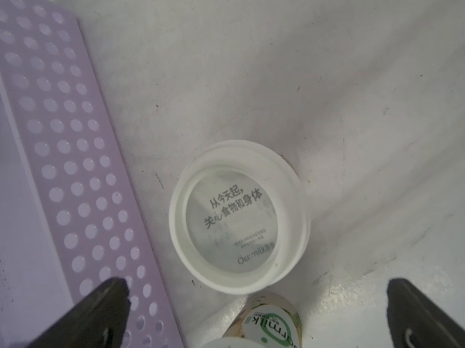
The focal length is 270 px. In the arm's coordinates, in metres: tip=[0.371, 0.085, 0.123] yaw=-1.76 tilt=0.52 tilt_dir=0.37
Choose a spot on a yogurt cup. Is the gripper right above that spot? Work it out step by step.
Yogurt cup: pixel (239, 223)
Where the gripper would land: (277, 255)
Error right in the picture ~ -0.023 m
Error up in the picture ~ 0.009 m
Picture right, in the arm's axes = (cos(yaw), sin(yaw)) = (cos(-1.76), sin(-1.76)) = (-0.188, -0.982)
Picture up, in the arm's axes = (-sin(yaw), cos(yaw)) = (0.982, -0.188)
Move = error right * picture right + error up * picture up = -0.023 * (-0.188, -0.982) + 0.009 * (0.982, -0.188) = (0.013, 0.021) m
Target = tip + move = (0.371, 0.085) + (0.013, 0.021) = (0.384, 0.106) m
Distance to move = sqrt(0.013**2 + 0.021**2) = 0.025 m
Lined up (within 0.02 m)? 0.025 >= 0.02, so no
